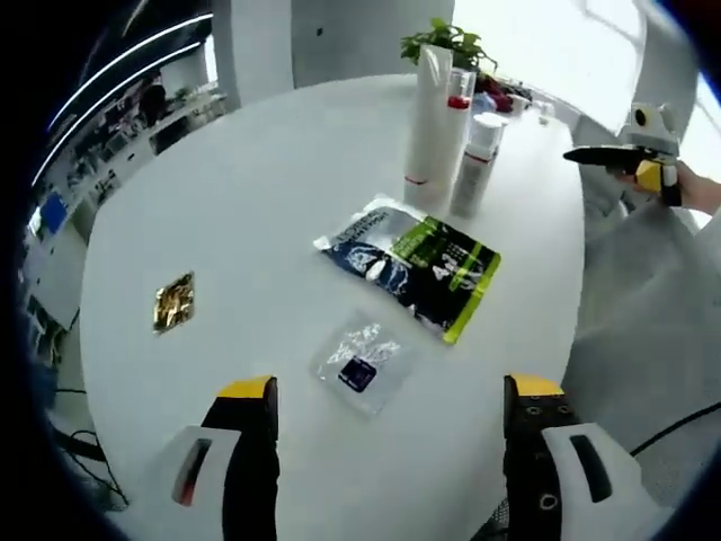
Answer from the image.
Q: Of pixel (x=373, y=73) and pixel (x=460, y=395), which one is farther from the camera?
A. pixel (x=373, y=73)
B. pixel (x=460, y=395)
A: A
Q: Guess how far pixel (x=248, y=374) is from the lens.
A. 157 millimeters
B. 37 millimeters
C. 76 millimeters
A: A
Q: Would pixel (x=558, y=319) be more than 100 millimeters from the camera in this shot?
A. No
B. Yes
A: B
